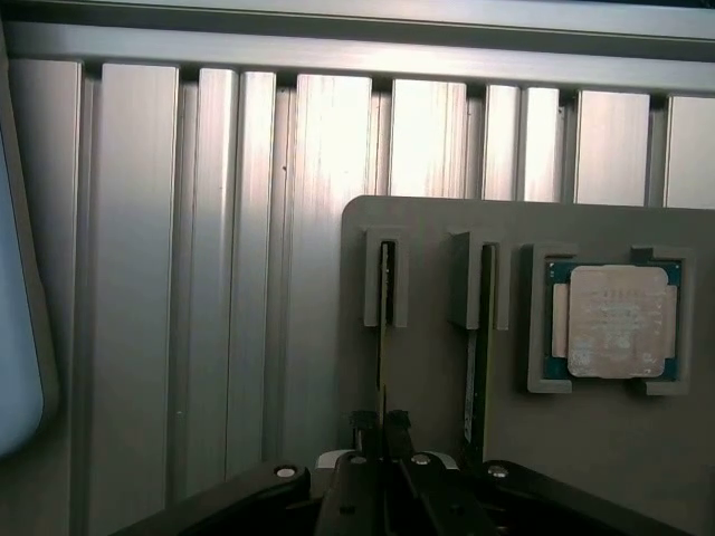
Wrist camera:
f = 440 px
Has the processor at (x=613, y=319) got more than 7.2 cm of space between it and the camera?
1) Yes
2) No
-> 1
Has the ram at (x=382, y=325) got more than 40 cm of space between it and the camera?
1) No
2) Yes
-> 1
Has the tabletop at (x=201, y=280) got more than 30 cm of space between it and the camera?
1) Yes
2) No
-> 2
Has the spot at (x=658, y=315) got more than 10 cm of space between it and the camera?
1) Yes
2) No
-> 1
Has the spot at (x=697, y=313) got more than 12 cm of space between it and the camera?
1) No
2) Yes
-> 2
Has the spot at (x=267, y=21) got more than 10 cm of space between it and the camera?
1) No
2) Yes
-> 2
